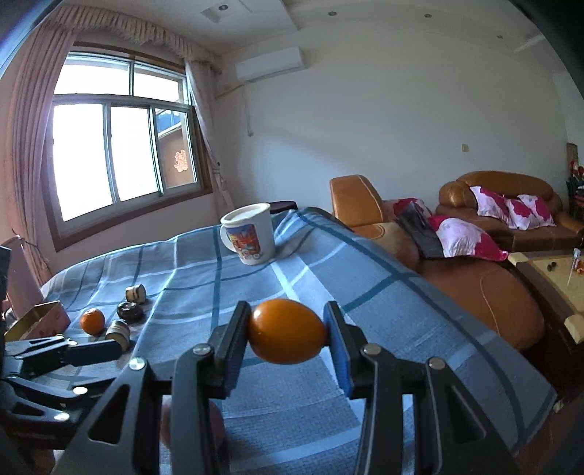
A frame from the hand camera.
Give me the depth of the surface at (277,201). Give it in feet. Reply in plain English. It's 8.3 ft away.
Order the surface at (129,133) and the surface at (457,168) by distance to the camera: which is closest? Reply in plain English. The surface at (129,133) is the nearer one.
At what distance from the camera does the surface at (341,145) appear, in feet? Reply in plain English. 7.2 ft, roughly.
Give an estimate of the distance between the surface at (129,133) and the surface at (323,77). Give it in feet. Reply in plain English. Around 6.8 ft, point to point.
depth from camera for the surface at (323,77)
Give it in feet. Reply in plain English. Approximately 6.3 ft.
